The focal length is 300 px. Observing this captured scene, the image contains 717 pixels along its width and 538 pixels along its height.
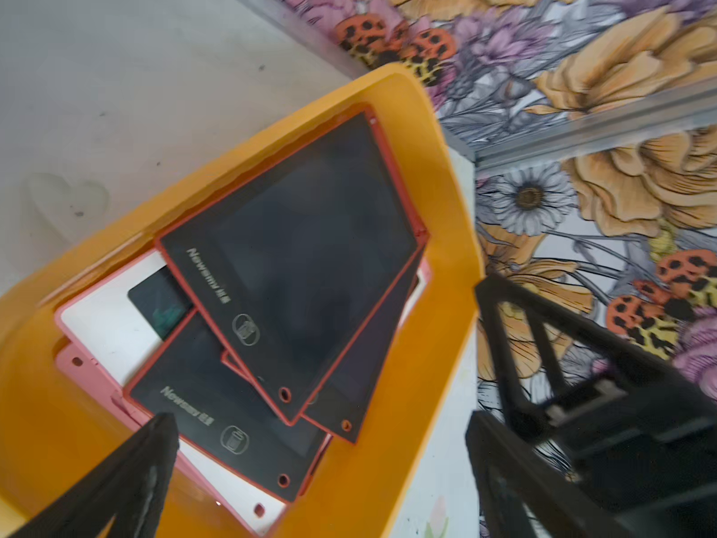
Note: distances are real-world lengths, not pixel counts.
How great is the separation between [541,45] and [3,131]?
466mm

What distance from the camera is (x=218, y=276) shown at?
0.175m

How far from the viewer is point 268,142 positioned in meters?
0.156

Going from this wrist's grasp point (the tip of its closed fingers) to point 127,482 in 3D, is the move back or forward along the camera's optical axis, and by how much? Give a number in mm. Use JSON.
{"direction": "back", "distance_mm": 28}

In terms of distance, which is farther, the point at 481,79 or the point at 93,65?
the point at 481,79

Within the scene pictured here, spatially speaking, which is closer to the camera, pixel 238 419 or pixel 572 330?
pixel 572 330

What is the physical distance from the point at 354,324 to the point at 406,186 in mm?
147

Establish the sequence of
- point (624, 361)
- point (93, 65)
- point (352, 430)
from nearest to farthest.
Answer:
point (624, 361), point (93, 65), point (352, 430)

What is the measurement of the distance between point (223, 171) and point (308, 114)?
6.9 centimetres

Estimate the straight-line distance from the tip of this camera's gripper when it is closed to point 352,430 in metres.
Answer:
0.177

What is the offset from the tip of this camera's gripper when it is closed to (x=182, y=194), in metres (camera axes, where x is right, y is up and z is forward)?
(-0.065, 0.078, 0.025)

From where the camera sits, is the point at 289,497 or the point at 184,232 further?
the point at 289,497

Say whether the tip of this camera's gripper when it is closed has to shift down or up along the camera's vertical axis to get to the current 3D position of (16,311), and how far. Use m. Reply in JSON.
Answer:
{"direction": "up", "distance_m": 0.035}

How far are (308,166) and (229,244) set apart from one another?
0.293 ft

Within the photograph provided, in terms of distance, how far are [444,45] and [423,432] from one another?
1.214ft

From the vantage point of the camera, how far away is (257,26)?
231 millimetres

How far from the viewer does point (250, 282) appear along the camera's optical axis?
0.633 feet

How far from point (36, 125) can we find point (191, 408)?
162mm

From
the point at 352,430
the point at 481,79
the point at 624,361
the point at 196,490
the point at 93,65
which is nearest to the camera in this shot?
the point at 624,361

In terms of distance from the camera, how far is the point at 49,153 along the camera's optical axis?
137 millimetres

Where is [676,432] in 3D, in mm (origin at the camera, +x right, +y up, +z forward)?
(111, -54, 122)

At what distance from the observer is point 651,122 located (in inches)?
17.94

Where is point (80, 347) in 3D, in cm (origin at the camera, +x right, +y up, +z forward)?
(-13.7, -3.6, 13.4)

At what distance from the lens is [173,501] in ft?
0.571

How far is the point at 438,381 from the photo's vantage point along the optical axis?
0.949 ft

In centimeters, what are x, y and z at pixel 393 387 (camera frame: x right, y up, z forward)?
(3.1, -10.5, 29.5)

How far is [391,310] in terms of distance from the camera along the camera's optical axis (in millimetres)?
305
